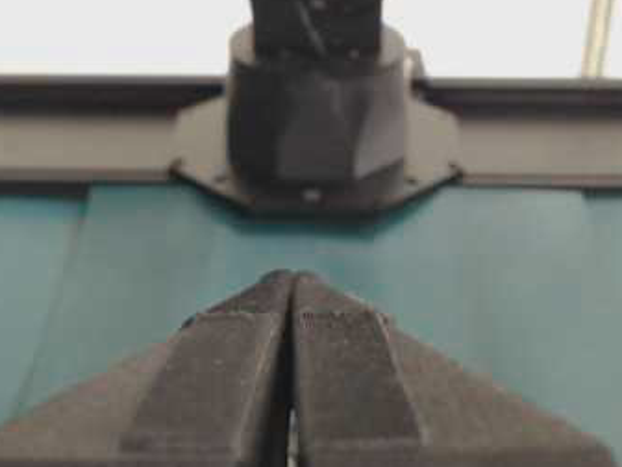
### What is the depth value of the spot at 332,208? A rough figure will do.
713 millimetres

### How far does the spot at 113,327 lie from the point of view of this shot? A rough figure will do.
614 millimetres

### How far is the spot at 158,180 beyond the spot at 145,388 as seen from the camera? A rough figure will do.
642 millimetres

